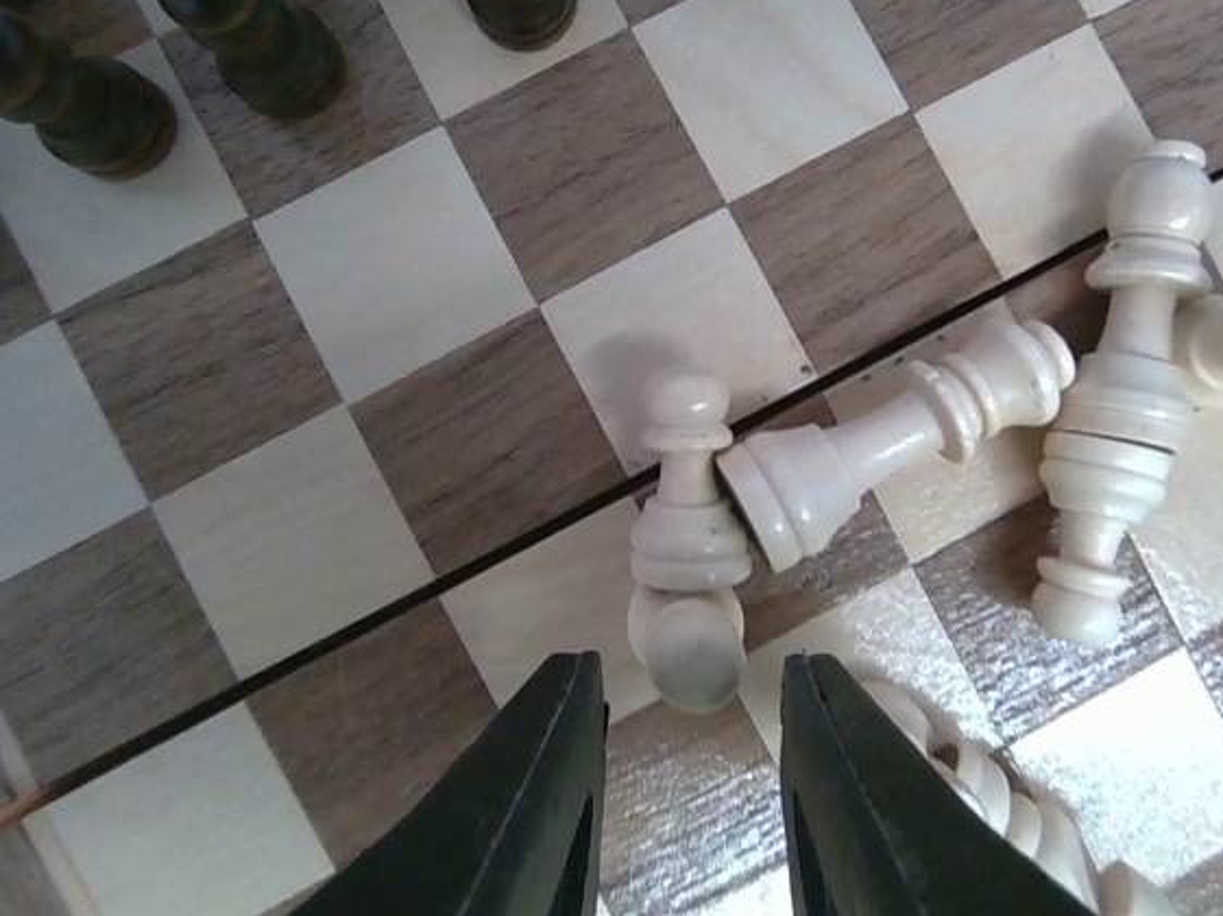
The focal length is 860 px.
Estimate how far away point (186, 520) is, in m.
0.119
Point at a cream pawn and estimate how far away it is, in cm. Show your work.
Location: (1121, 426)
Endpoints: (1067, 638), (1189, 144)
Size in pixels = sqrt((1189 - 1067)^2 + (638 - 144)^2) = 509 px
Real size: about 6.8 cm
Distance from the camera = focal length * real size / size in pixels = 860 * 6.8 / 509 = 11.5 cm
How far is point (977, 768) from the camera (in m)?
0.109
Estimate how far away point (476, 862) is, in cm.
5.4
